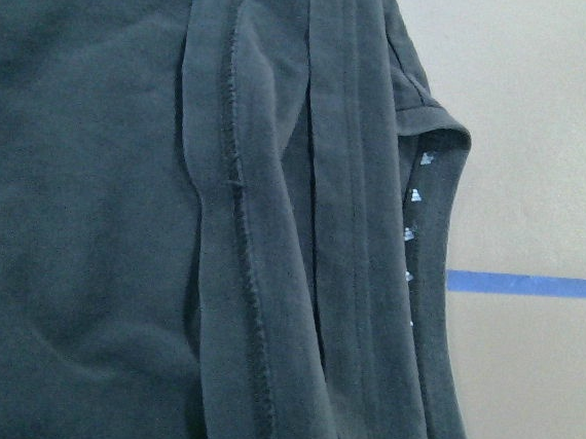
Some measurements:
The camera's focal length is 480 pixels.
Q1. which one is more distant the surface at (550, 241) or the surface at (362, 266)
A1. The surface at (550, 241).

Q2. please estimate depth for the surface at (34, 157)
A2. Around 16.0 centimetres.

Q3. Which is the far one, the surface at (107, 405) or the surface at (452, 83)?
A3. The surface at (452, 83).

Q4. Distance of the surface at (520, 248) from the lens?
A4. Around 24.0 centimetres.

Q5. Tell me the distance from the viewpoint to the surface at (174, 73).
A5. Around 18.7 centimetres.

